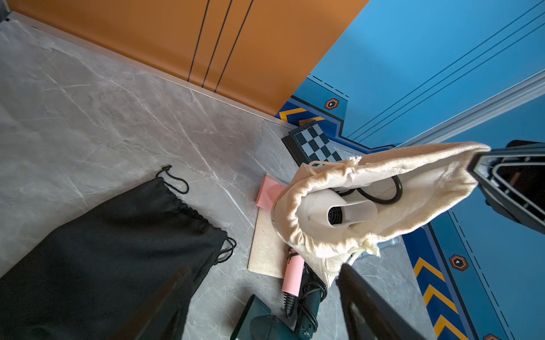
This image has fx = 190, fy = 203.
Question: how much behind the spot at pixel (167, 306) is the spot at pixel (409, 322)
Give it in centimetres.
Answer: About 47.9 centimeters.

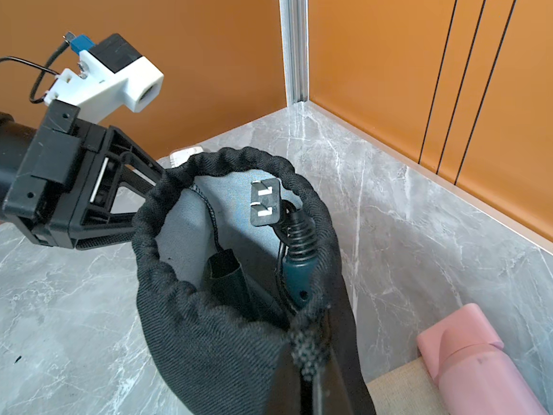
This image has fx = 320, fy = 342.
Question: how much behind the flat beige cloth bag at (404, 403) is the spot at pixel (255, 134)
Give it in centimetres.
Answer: About 33.7 centimeters.

